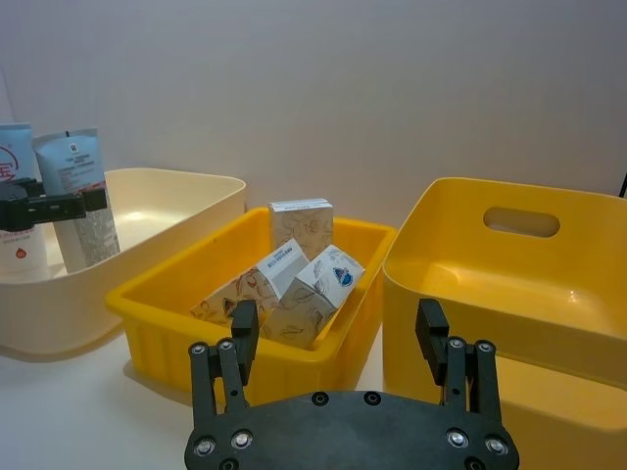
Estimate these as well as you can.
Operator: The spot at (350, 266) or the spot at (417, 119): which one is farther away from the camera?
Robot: spot at (417, 119)
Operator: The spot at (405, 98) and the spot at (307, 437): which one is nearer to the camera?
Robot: spot at (307, 437)
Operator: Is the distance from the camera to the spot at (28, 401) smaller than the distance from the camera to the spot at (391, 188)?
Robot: Yes
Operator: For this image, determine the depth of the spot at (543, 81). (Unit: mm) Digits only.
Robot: 391
